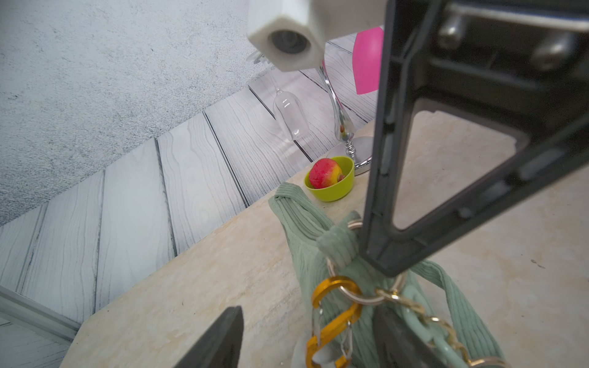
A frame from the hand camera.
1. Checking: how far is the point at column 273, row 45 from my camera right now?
Roughly 0.105 m.
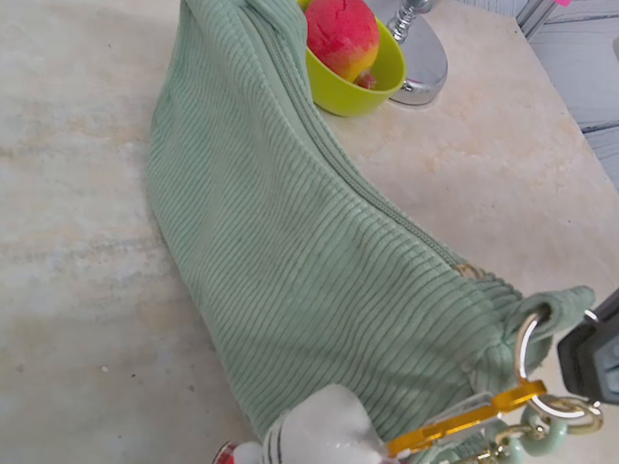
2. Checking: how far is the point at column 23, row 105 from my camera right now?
Roughly 0.298 m.
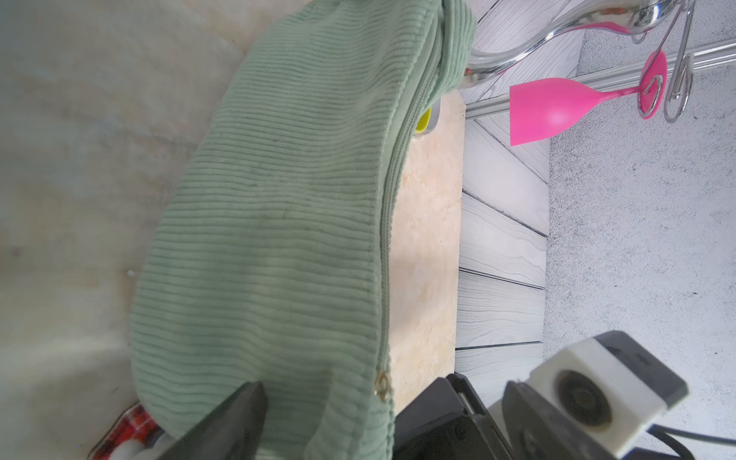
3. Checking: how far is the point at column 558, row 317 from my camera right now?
Roughly 0.646 m.
